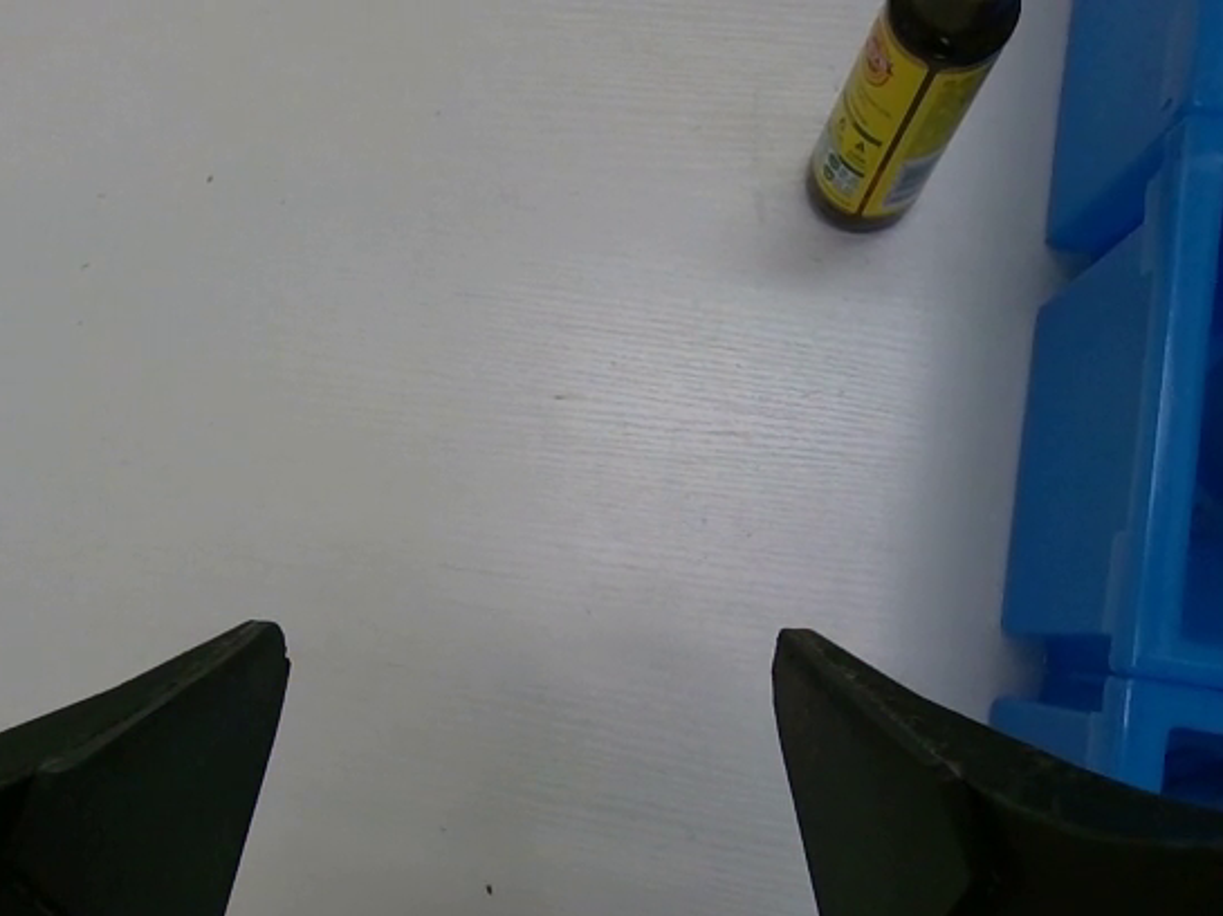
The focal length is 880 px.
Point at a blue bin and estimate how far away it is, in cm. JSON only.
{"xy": [1147, 571], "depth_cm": 22.6}
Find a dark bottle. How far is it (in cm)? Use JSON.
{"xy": [923, 66], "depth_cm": 25.6}
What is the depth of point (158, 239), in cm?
37.4
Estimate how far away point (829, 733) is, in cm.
11.7
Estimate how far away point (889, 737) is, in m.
0.095
